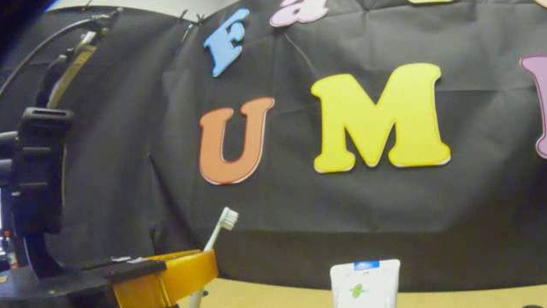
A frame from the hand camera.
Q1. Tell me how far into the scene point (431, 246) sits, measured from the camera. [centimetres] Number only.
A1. 53.8

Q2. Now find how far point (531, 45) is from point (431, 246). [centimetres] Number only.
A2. 71.0

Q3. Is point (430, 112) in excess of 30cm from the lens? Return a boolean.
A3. true

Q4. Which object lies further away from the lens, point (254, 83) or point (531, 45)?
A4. point (254, 83)

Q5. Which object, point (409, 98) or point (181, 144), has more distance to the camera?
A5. point (181, 144)

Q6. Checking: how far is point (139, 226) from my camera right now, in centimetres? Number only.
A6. 112.9

